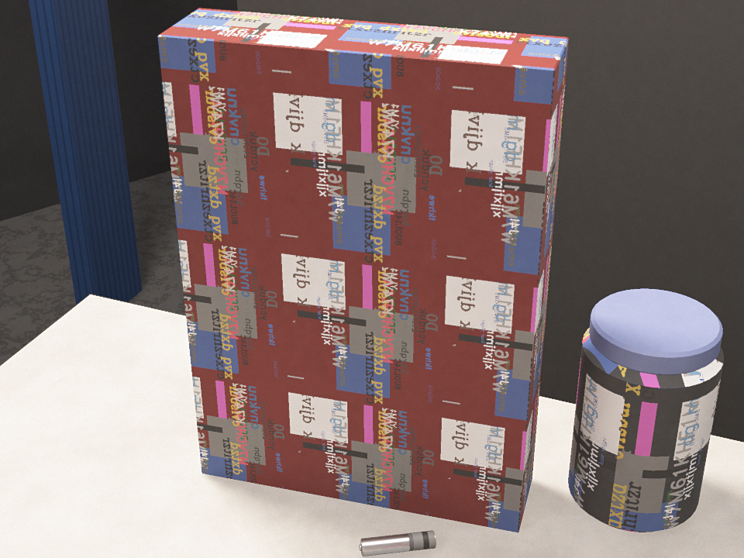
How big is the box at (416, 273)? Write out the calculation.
Physical size ≈ 21.1 cm
Opposite edges: (179, 254), (548, 285)
Size in the image = √((548 − 179)² + (285 − 254)²) = 370 px
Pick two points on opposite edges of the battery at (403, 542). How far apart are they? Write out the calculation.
Physical size ≈ 4.5 cm
Opposite edges: (358, 547), (435, 539)
Size in the image = √((435 − 358)² + (547 − 539)²) = 77 px
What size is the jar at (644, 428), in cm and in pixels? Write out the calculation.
Physical size ≈ 14.4 cm
Opposite edges: (634, 530), (659, 290)
Size in the image = √((659 − 634)² + (530 − 290)²) = 241 px
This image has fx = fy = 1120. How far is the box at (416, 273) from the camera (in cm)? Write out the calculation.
Depth = focal length × physical size / size in the image = 1120 × 21.1 / 370 = 63.9 cm
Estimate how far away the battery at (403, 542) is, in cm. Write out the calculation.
Depth = focal length × physical size / size in the image = 1120 × 4.5 / 77 = 65.5 cm
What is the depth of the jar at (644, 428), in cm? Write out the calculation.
Depth = focal length × physical size / size in the image = 1120 × 14.4 / 241 = 66.9 cm
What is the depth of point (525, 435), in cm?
64.2
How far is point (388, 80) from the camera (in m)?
0.561
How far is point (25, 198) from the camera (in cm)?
276.9
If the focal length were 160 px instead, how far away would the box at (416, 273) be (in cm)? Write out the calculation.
Depth = focal length × physical size / size in the image = 160 × 21.1 / 370 = 9.1 cm
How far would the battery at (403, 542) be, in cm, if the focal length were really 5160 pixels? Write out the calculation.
Depth = focal length × physical size / size in the image = 5160 × 4.5 / 77 = 301.6 cm
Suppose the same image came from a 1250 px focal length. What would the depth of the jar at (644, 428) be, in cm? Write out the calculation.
Depth = focal length × physical size / size in the image = 1250 × 14.4 / 241 = 74.7 cm
